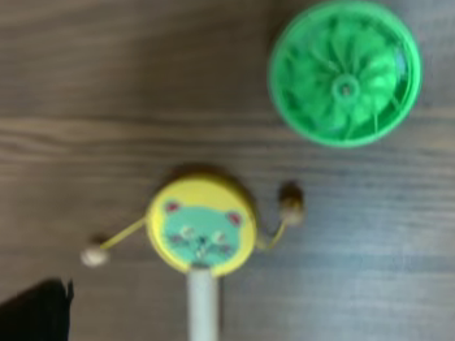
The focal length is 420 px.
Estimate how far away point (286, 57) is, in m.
0.143
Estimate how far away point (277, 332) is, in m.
0.226
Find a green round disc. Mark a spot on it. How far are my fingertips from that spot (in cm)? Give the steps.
Where the fingertips would meet: pixel (264, 300), depth ~ 9.5 cm
Green round disc: pixel (346, 73), depth ~ 14.1 cm
Ahead = object depth - fingertip depth = 14.1 - 9.5 = 4.6 cm
Right of the fingertips ~ 2.7 cm
Down from the fingertips ~ -6.0 cm
Straight-line distance = sqrt(ahead**2 + right**2 + down**2) = sqrt(4.6**2 + 2.7**2 + (-6.0)**2) = 8.0 cm
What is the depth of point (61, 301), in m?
0.092
